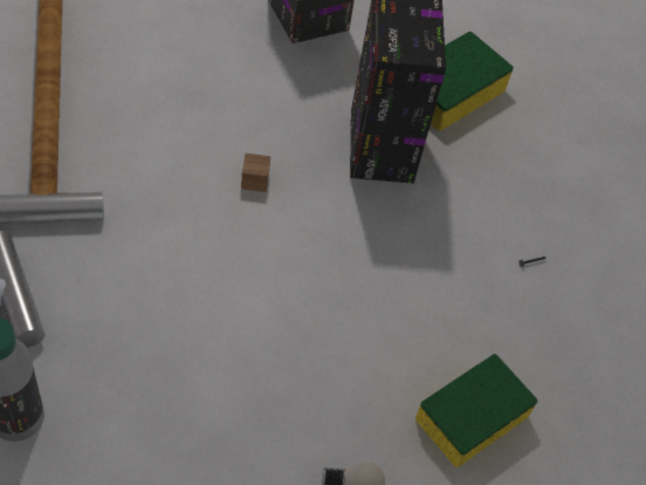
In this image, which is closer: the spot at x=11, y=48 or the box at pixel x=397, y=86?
The box at pixel x=397, y=86.
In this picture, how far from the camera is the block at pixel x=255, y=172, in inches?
40.6 inches.
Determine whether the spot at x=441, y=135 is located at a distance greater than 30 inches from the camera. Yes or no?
Yes.
